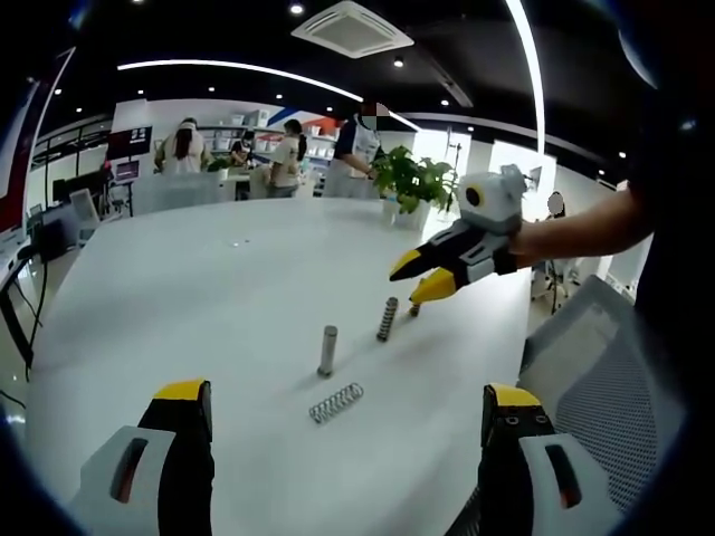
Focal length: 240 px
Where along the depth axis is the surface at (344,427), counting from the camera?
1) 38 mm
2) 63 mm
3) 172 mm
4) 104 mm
3

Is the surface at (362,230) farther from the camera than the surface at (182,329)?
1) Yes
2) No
1

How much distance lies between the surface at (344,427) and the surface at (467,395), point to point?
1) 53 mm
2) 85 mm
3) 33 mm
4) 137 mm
4

